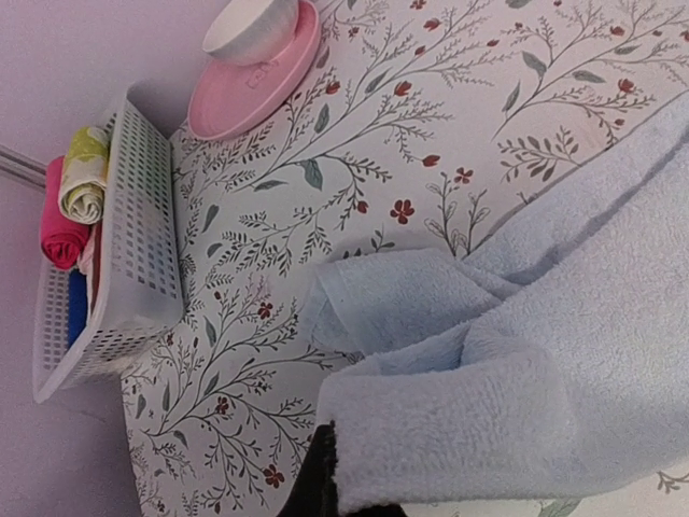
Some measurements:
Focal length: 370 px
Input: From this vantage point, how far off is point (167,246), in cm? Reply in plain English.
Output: Point (167,246) appears at a camera distance of 34.3 cm.
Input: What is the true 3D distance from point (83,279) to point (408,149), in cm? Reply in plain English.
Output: Taking depth into account, point (83,279) and point (408,149) are 41.9 cm apart.
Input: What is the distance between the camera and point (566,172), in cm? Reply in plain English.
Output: The camera sees point (566,172) at a depth of 18.0 cm.
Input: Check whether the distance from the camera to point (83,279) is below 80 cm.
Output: Yep.
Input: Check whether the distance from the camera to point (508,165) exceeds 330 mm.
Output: Nope.
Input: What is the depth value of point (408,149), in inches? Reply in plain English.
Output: Point (408,149) has a depth from the camera of 9.6 in.
